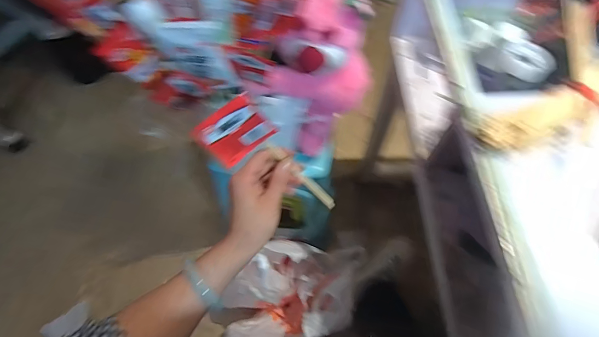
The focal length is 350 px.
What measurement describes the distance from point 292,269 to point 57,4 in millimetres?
787

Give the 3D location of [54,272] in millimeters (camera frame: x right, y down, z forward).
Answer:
(-852, 363, 1200)

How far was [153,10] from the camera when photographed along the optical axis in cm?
42.9

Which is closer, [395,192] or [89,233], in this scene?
[395,192]

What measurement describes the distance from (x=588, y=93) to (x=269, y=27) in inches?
15.59

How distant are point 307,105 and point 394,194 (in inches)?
22.85

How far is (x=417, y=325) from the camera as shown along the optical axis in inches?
27.15

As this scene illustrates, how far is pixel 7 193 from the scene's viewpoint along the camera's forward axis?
122.7 cm

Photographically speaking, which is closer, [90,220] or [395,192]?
[395,192]

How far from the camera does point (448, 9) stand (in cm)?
50.9

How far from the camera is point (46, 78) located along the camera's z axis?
1.377 m

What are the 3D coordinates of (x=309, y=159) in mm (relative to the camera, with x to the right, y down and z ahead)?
(21, -20, 774)

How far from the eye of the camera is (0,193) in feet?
4.027

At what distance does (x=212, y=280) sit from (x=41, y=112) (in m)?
1.403

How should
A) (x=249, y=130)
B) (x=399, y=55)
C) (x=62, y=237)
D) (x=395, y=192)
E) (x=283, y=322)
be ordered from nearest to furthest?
1. (x=249, y=130)
2. (x=399, y=55)
3. (x=283, y=322)
4. (x=395, y=192)
5. (x=62, y=237)

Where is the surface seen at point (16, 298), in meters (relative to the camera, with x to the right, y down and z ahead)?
(-0.920, 0.425, 1.123)

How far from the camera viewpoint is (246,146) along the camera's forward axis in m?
0.374

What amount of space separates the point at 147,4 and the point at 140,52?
0.078 m

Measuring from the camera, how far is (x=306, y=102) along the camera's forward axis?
59.0 centimetres

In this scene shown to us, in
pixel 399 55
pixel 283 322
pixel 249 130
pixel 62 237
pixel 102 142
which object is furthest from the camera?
pixel 102 142

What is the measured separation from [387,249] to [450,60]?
0.562m

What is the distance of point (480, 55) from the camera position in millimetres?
590

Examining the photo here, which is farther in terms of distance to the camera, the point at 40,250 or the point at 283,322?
the point at 40,250
